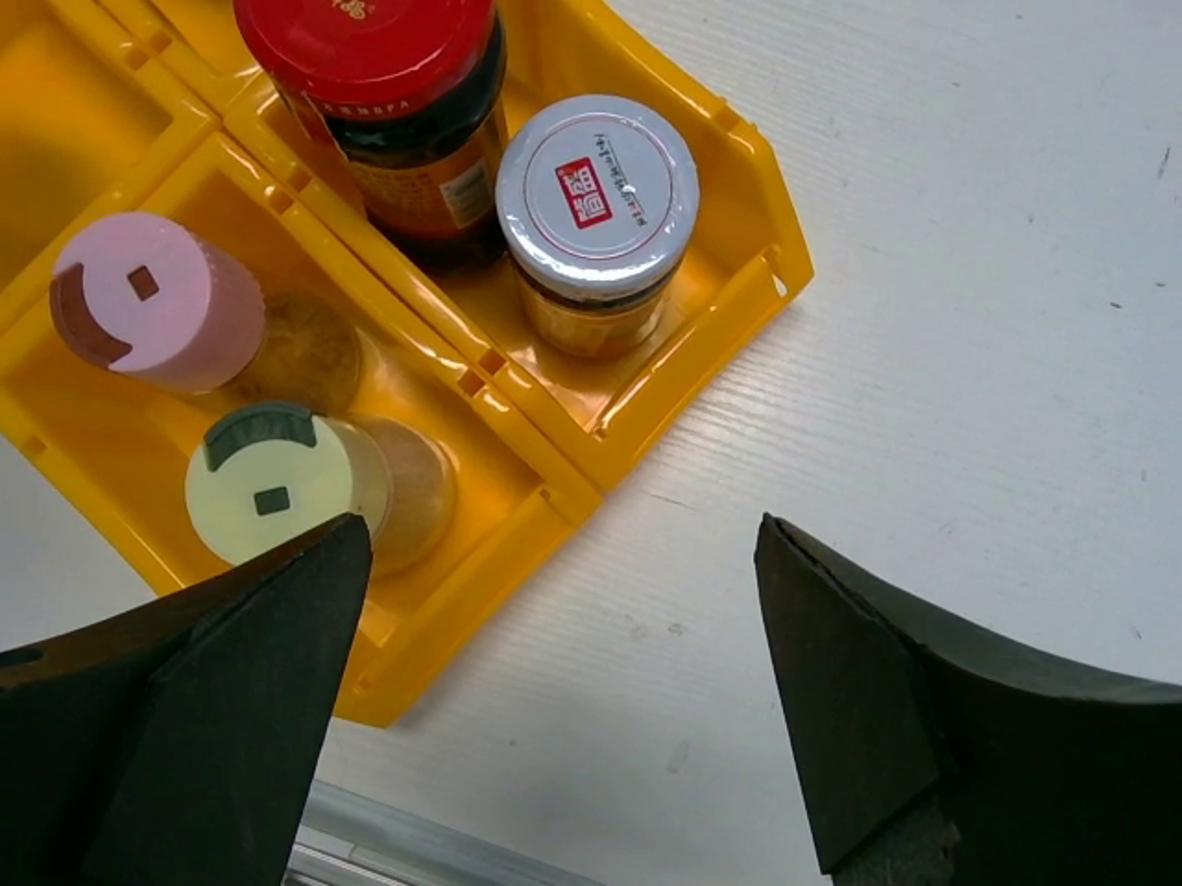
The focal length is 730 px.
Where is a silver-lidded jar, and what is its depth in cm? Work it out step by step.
Location: (595, 194)
Endpoints: (496, 187), (681, 256)
Size in pixels = sqrt((681 - 496)**2 + (256 - 187)**2) = 197 px
True size ~ 5.9 cm
Distance = focal length * true size / size in pixels = 730 * 5.9 / 197 = 21.9 cm
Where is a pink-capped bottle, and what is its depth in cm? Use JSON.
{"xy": [157, 296], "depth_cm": 20.2}
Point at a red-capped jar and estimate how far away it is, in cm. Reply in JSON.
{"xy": [379, 76], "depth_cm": 17.6}
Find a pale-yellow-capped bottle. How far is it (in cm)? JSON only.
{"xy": [277, 490], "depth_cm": 19.7}
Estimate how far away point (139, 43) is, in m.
0.240
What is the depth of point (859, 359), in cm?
30.8
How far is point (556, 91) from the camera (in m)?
0.294
